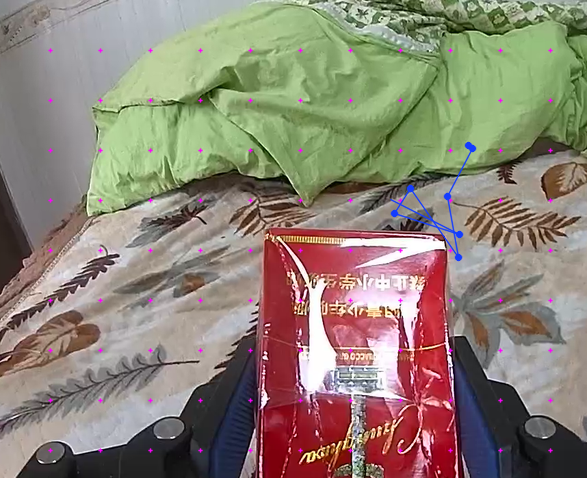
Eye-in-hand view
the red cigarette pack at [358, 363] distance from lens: 10.2 cm.
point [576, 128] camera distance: 65.7 cm.
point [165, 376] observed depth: 36.7 cm.
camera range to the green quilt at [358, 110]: 64.2 cm.
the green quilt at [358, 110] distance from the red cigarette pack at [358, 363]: 59.4 cm.
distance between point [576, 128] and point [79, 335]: 88.8 cm.
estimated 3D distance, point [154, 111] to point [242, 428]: 72.5 cm.
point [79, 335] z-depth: 45.2 cm.
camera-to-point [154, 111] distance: 71.6 cm.
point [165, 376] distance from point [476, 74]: 68.5 cm.
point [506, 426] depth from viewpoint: 7.2 cm.
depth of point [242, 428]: 9.1 cm.
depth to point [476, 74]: 66.7 cm.
